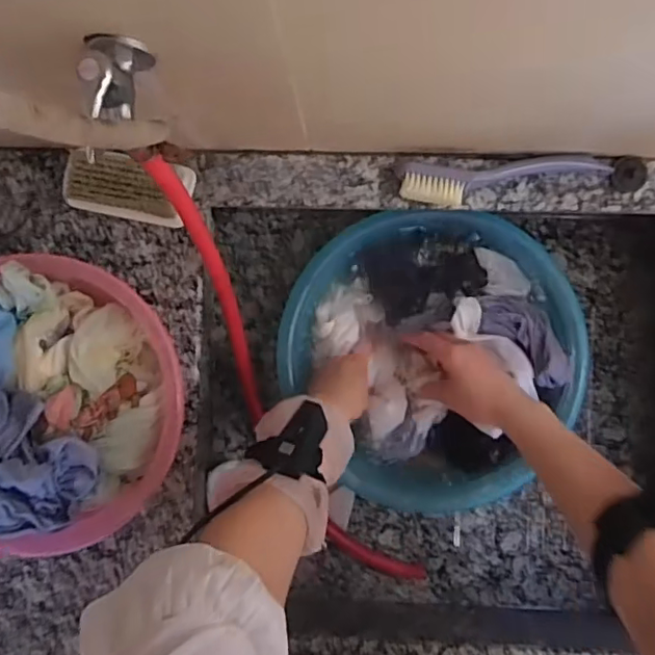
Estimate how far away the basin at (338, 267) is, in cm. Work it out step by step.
Edges: (277, 361), (591, 361)
Actual span parallel to the image plane: about 38.8 cm
Apparent span = 591 - 277 = 314 px
Focal length: about 610 px
Depth = focal length * actual span / apparent span = 610 * 38.8 / 314 = 75.4 cm
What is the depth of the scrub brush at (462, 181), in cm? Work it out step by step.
Edges: (400, 181), (609, 174)
Actual span parallel to the image plane: about 22.1 cm
Apparent span = sqrt((609 - 400)^2 + (181 - 174)^2) = 209 px
Depth = focal length * actual span / apparent span = 610 * 22.1 / 209 = 64.5 cm
